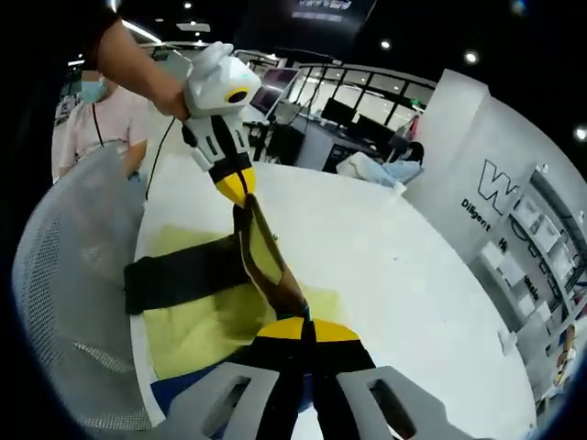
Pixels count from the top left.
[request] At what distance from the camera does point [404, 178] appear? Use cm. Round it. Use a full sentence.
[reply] From where the picture was taken, point [404, 178] is about 185 cm away.
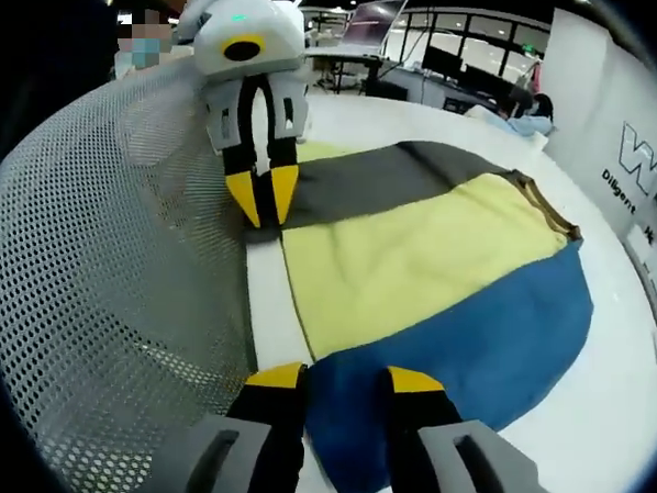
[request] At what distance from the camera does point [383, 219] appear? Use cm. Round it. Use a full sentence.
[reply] From where the picture was taken, point [383, 219] is about 20 cm away.
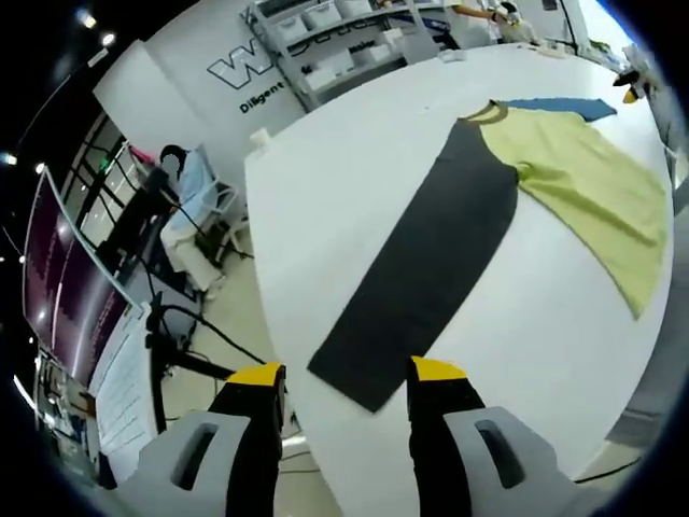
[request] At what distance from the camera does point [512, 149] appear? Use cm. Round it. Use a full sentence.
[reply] From where the picture was taken, point [512, 149] is about 25 cm away.
